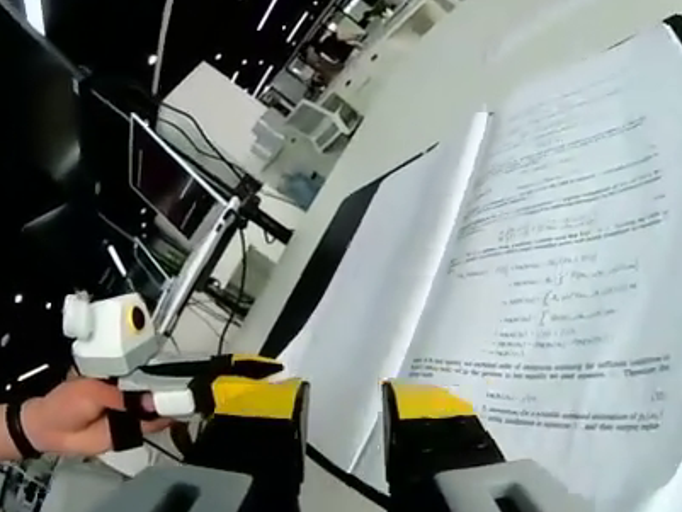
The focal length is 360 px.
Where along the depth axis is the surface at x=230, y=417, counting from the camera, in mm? 86 mm
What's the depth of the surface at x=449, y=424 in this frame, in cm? 9.0 cm
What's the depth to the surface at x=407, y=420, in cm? 9.4 cm
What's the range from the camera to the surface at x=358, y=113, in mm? 3012 mm
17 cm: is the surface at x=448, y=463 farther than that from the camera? no
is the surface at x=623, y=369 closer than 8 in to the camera yes
